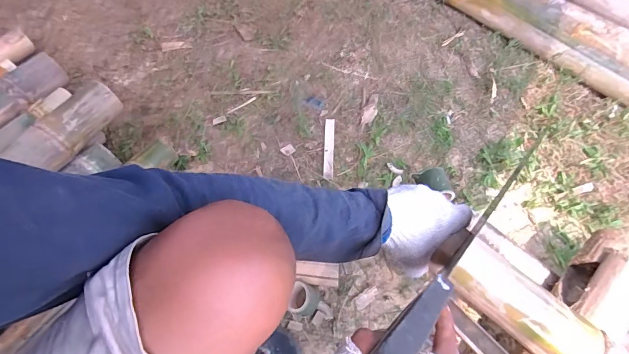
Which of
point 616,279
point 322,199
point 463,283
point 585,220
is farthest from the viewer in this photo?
point 585,220

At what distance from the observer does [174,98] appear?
94.6 cm

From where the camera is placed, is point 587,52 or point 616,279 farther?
point 587,52

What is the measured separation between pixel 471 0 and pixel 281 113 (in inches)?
25.70

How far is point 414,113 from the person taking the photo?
958 mm

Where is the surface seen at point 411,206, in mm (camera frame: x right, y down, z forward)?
(117, 36, 479)

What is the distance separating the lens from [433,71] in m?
1.021

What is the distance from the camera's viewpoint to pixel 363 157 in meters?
0.881

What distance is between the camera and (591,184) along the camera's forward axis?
81.5cm

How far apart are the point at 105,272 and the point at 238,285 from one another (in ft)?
0.318

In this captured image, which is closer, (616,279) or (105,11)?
(616,279)

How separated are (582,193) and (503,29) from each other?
0.498m

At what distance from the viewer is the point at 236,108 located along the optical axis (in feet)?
3.092

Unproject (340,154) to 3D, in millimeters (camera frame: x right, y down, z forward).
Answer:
(59, -51, 891)

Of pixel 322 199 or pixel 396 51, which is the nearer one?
pixel 322 199

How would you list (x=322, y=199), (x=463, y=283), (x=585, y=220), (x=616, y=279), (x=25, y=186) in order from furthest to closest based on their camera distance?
(x=585, y=220)
(x=616, y=279)
(x=463, y=283)
(x=322, y=199)
(x=25, y=186)

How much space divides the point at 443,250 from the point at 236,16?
0.899m

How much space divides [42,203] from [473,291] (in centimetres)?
45.1

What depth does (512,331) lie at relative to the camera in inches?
18.91

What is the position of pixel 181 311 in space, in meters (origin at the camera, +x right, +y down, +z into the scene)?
(-0.082, 0.083, 0.246)

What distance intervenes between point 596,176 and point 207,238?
0.914 metres

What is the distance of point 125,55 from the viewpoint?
1027mm

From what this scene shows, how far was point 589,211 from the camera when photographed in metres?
0.816
